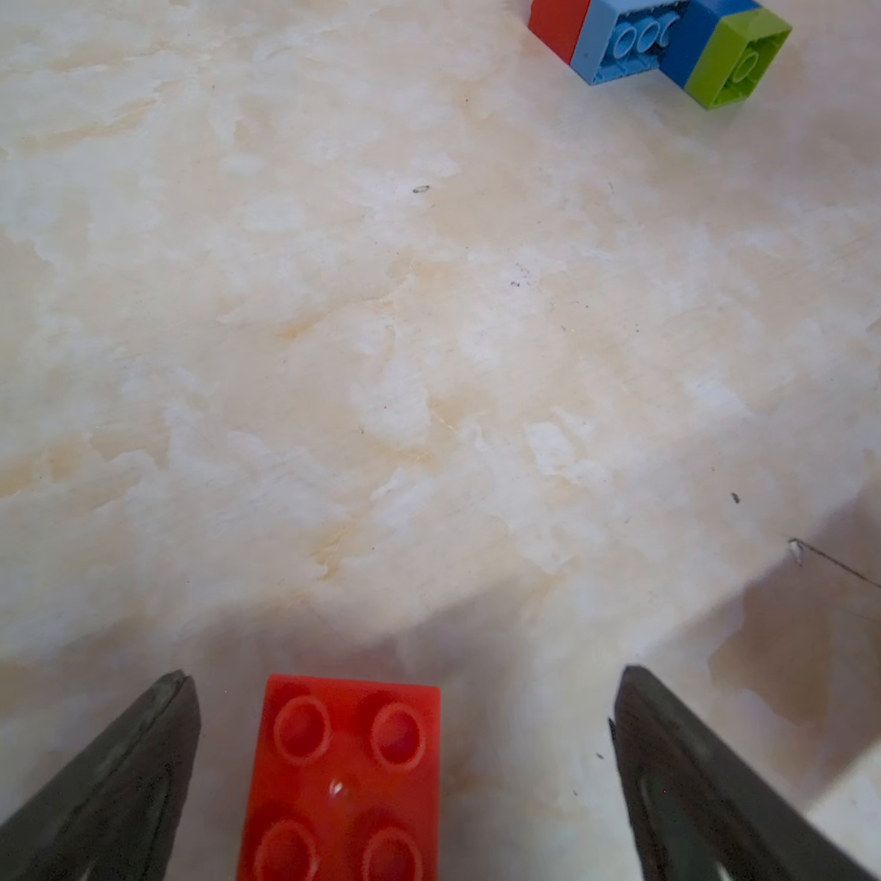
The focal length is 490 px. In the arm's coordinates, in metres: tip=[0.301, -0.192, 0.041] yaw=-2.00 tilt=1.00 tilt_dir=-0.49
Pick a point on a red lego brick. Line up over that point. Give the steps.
Red lego brick: pixel (345, 781)
Spot straight below the gripper: (398, 701)
Offset right in the picture ≈ -0.010 m
Offset up in the picture ≈ -0.011 m
Picture right, in the arm's axes = (cos(yaw), sin(yaw)) = (cos(-2.00), sin(-2.00)) = (-0.416, -0.909)
Picture up, in the arm's axes = (-sin(yaw), cos(yaw)) = (0.909, -0.416)
Move = offset right · picture right + offset up · picture up = -0.010 · (-0.416, -0.909) + (-0.011) · (0.909, -0.416) = (-0.006, 0.014) m
Goal = tip + move = (0.301, -0.192) + (-0.006, 0.014) = (0.295, -0.178) m
Length of the move = √((-0.006)² + 0.014²) = 0.015 m
Lined up already (within 0.02 m)? 0.015 < 0.02, so yes
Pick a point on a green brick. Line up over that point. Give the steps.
Green brick: pixel (747, 38)
Spot straight below the gripper: (398, 701)
Offset right in the picture ≈ 0.165 m
Offset up in the picture ≈ 0.257 m
Picture right, in the arm's axes = (cos(yaw), sin(yaw)) = (cos(-2.00), sin(-2.00)) = (-0.416, -0.909)
Picture up, in the arm's axes = (-sin(yaw), cos(yaw)) = (0.909, -0.416)
Move = offset right · picture right + offset up · picture up = 0.165 · (-0.416, -0.909) + 0.257 · (0.909, -0.416) = (0.165, -0.257) m
Goal = tip + move = (0.301, -0.192) + (0.165, -0.257) = (0.466, -0.449) m
Length of the move = √(0.165² + (-0.257)²) = 0.305 m
Lined up already (within 0.02 m)? 0.305 ≥ 0.02, so no
